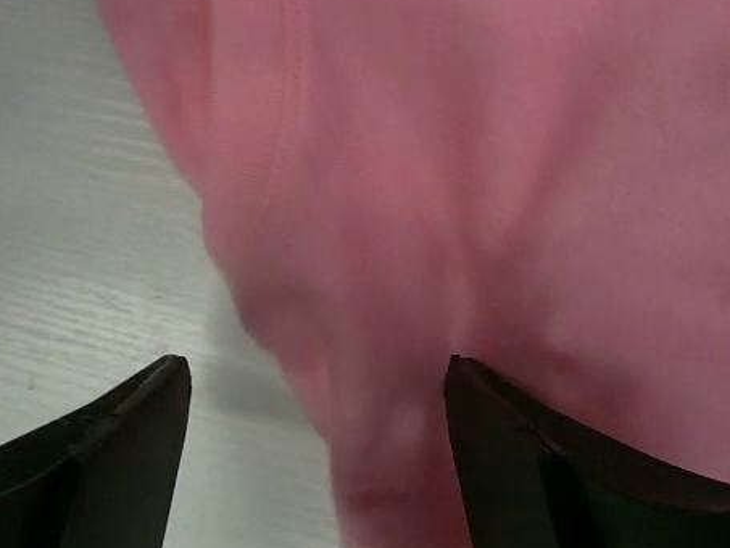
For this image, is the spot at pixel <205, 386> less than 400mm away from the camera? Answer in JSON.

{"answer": true}

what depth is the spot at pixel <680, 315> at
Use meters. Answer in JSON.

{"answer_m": 0.140}

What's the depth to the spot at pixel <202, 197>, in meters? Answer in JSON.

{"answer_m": 0.145}

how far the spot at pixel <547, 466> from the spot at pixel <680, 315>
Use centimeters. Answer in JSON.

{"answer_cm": 7.2}

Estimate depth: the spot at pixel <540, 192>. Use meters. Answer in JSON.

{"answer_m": 0.138}

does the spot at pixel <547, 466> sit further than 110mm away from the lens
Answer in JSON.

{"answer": false}

